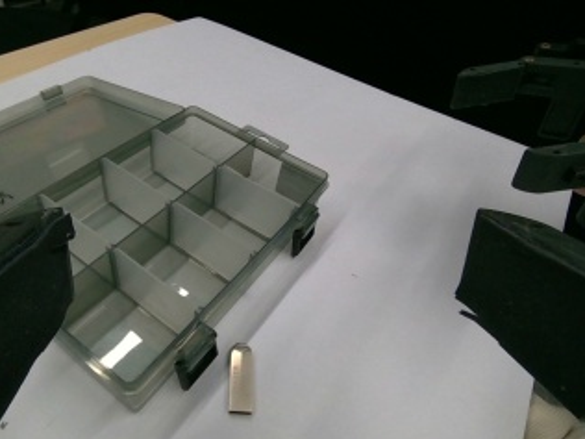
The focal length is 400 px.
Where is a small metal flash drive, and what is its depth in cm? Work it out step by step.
Location: (241, 360)
Edges: (241, 343), (241, 412)
Apparent size = 412 - 343 = 69 px
Real size ≈ 3.7 cm
Depth = focal length × real size / apparent size = 400 × 3.7 / 69 = 21.4 cm
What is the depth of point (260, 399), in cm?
21.6
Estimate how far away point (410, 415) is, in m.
0.219
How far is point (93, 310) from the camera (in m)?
0.238
